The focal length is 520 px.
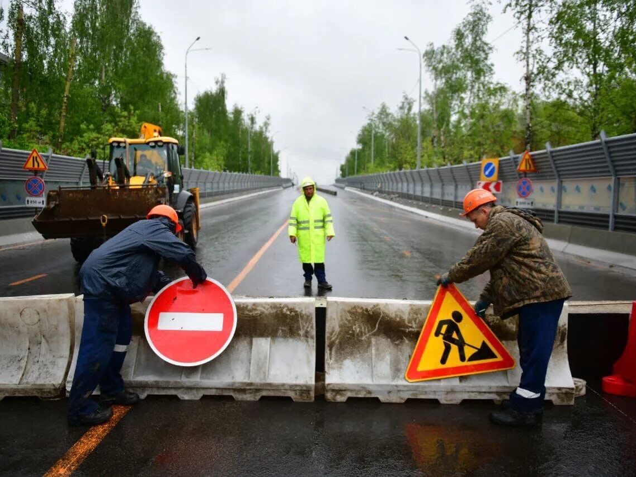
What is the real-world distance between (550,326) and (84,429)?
3.61 meters

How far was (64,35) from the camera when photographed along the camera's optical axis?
136ft

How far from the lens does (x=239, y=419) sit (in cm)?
401

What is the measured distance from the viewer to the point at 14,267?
10406 millimetres

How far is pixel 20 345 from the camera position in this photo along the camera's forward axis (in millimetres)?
4535

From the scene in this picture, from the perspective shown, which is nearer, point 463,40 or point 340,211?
point 340,211

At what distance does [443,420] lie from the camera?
13.5 feet

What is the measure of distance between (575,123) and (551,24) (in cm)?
512

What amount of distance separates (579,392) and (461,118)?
4042 cm

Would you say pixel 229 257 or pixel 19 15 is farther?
pixel 19 15

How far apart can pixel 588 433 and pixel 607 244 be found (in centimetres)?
994

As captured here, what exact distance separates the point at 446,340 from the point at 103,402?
2.92 meters

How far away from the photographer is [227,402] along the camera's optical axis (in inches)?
172

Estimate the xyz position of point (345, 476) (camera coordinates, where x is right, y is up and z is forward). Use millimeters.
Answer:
(173, -1473, 3215)

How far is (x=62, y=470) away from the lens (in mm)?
3189

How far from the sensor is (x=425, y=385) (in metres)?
4.42

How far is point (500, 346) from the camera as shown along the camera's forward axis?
4470 mm

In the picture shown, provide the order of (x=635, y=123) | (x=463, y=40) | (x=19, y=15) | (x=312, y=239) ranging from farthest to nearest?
(x=463, y=40)
(x=19, y=15)
(x=635, y=123)
(x=312, y=239)

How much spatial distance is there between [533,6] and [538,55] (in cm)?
235

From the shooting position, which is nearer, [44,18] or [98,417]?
[98,417]

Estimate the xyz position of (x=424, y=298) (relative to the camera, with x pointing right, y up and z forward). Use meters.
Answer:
(1.61, -0.92, 7.87)

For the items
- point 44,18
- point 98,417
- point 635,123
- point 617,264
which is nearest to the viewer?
point 98,417

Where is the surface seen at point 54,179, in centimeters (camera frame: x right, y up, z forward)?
(-891, 198, 1744)
